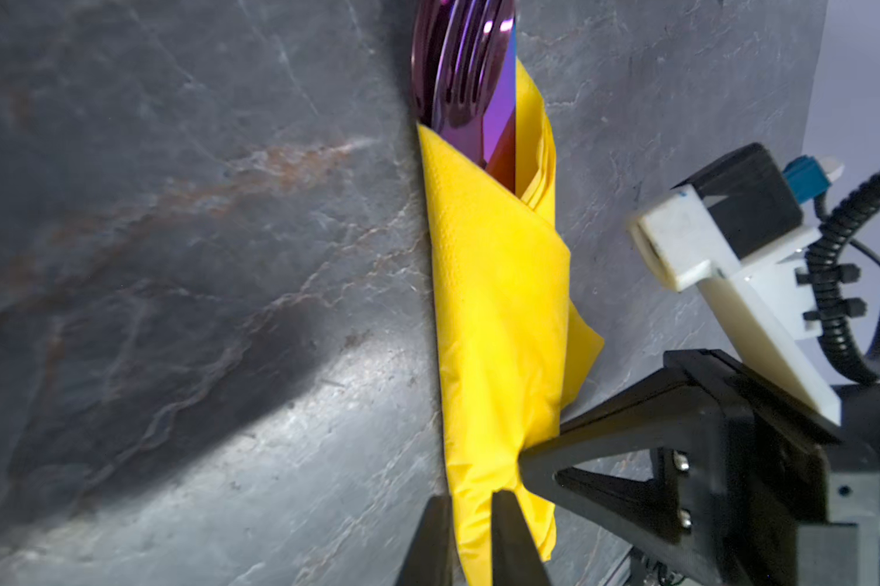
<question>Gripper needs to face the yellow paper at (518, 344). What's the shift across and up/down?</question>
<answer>2.2 cm right, 0.3 cm up</answer>
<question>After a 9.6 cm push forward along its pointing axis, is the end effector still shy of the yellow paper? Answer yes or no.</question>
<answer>no</answer>
